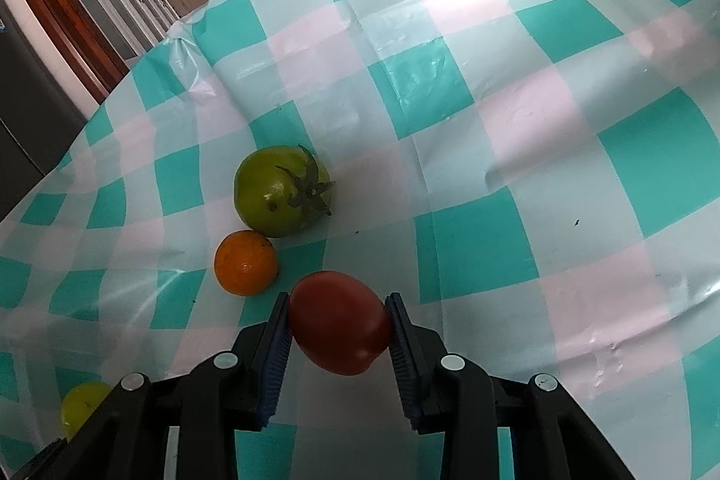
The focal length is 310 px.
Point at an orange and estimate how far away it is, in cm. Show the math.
Pixel: (246, 263)
Endpoints: (246, 230), (246, 296)
Apparent span = 296 − 230 = 66 px
Actual span ≈ 4.0 cm
Distance from the camera = focal length × actual span / apparent span = 310 × 4.0 / 66 = 18.8 cm
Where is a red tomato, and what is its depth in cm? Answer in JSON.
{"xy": [340, 321], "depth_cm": 10.0}
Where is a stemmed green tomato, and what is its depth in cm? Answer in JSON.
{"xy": [281, 192], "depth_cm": 18.0}
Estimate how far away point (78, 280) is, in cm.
22.2
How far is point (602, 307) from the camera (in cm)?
8.9
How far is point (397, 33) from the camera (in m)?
0.181
